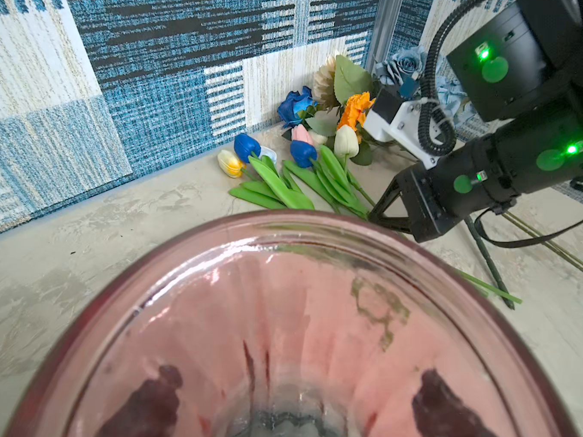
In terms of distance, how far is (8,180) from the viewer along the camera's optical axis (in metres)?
0.344

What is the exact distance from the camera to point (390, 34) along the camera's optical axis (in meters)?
0.639

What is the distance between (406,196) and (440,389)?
0.214m

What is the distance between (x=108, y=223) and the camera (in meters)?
0.362

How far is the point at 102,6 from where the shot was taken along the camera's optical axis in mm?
323

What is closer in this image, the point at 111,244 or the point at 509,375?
the point at 509,375

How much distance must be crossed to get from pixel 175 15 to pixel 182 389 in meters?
0.423

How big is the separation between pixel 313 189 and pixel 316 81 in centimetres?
19.6

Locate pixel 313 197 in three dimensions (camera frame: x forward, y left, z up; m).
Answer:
(0.419, -0.032, 0.028)

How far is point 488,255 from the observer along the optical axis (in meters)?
0.357

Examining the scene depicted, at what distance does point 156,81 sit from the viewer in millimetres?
401

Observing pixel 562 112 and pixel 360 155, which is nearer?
pixel 562 112

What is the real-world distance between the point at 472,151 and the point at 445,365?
214mm

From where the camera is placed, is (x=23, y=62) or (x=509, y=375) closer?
(x=509, y=375)

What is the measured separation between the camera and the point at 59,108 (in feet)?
1.125

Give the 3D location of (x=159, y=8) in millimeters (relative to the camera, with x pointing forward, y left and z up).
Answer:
(359, 162, 242)

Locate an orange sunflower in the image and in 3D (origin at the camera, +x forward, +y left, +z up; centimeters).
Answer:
(355, 109), at (43.3, -9.5, 15.3)

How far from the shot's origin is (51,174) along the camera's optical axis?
1.215 feet
